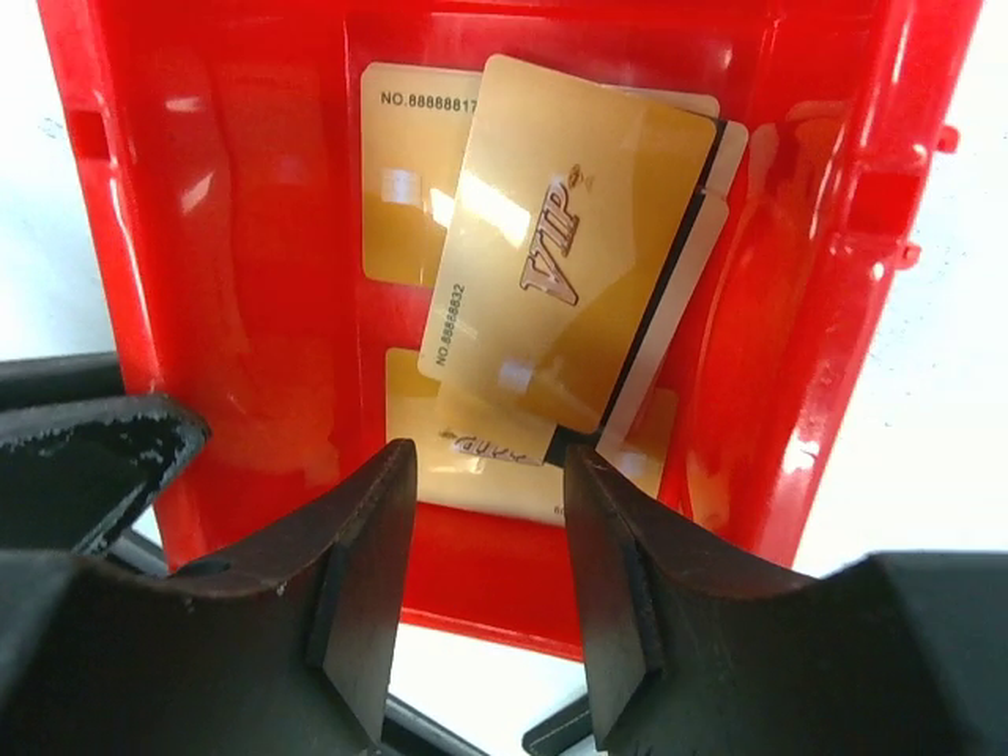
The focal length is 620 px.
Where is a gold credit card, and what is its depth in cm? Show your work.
Position in the image: (578, 174)
Edge pixels: (499, 405), (605, 88)
Span in pixels = sqrt((605 - 499)**2 + (405 - 88)**2) = 334 px
Actual span ~ 8.6 cm
Distance = focal length * actual span / span in pixels = 620 * 8.6 / 334 = 16.0 cm
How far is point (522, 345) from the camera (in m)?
0.168
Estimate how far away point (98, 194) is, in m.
0.101
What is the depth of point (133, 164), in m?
0.101
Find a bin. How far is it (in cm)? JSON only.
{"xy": [214, 109], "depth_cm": 11.7}
